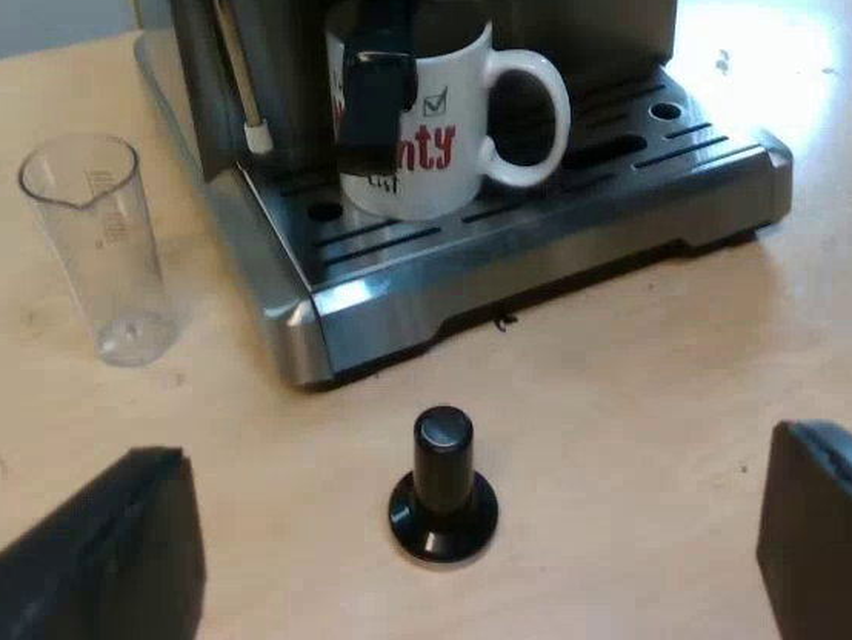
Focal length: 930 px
<question>What's the actual width across the tamper?</question>
<answer>roughly 1.6 inches</answer>
<question>Do you think the tamper or the dark handle is closer to the camera?</question>
<answer>the dark handle</answer>
<question>distance from the dark handle near (377, 65) to the white mug near (435, 133)?</question>
<answer>roughly 4.7 inches</answer>
